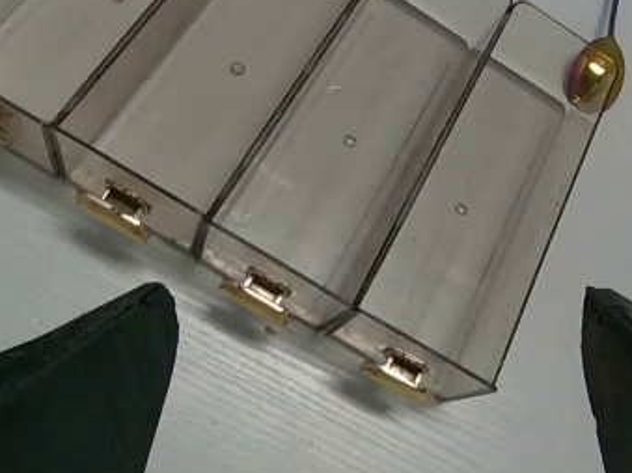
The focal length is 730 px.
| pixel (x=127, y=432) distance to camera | 131 mm |
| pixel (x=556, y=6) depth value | 508 mm |
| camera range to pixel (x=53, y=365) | 104 mm |
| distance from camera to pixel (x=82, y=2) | 424 mm |
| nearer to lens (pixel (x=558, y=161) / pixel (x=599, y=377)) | pixel (x=599, y=377) |
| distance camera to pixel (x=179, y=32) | 432 mm |
